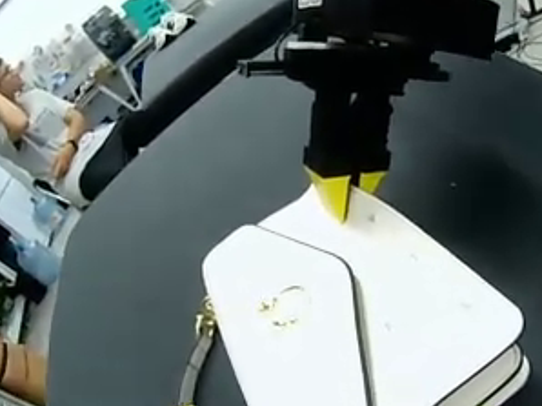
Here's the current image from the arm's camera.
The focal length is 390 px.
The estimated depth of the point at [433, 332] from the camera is 15.4 cm.
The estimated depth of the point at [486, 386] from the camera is 13.3 cm.
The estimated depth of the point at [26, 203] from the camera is 420.3 cm.
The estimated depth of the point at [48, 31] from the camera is 384.4 cm.
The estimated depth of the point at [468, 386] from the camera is 13.2 cm.
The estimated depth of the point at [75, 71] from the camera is 430.4 cm.
